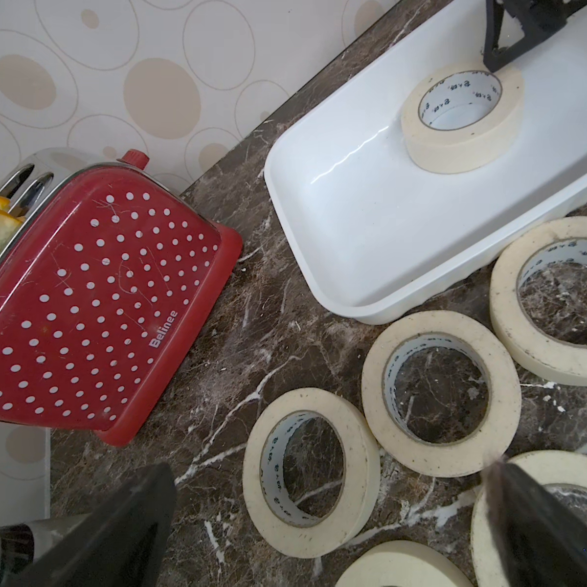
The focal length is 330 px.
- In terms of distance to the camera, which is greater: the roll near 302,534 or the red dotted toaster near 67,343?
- The red dotted toaster, I'd say.
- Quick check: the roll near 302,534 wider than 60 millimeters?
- Yep
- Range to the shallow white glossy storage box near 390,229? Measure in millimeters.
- Around 359 millimeters.
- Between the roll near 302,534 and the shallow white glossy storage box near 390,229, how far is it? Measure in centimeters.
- 27.5 centimeters or so.
